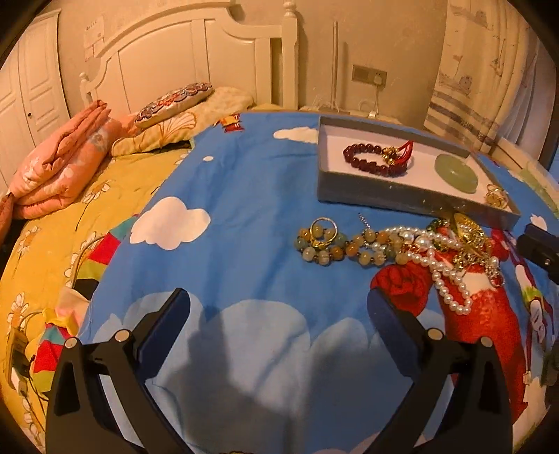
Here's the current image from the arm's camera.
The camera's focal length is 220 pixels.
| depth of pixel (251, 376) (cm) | 10 |
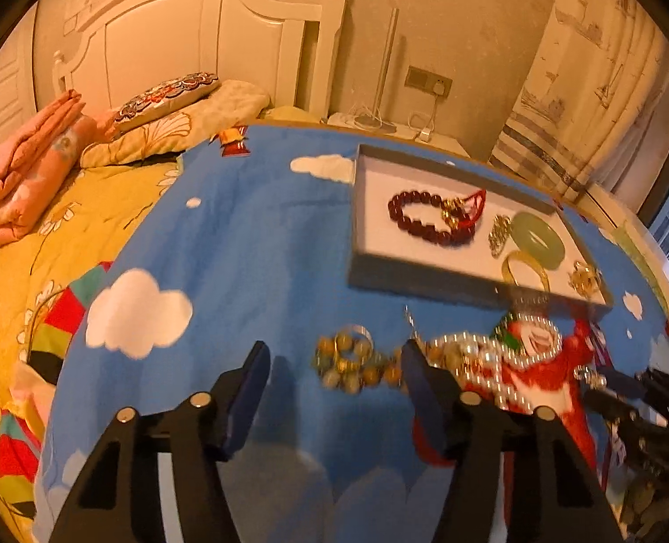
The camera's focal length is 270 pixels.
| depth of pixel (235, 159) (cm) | 26 |
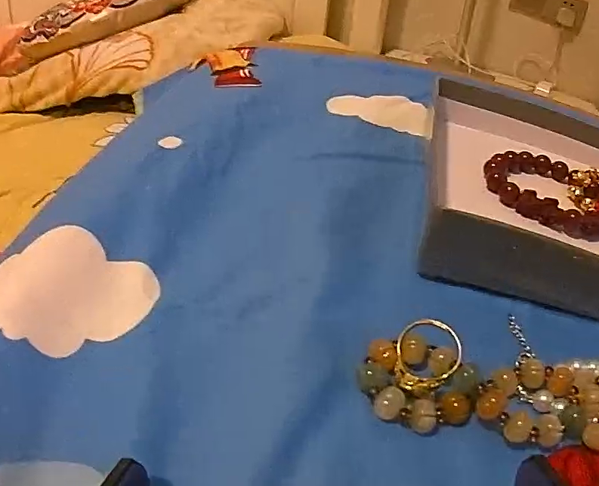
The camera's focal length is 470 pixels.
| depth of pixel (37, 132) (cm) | 66 |
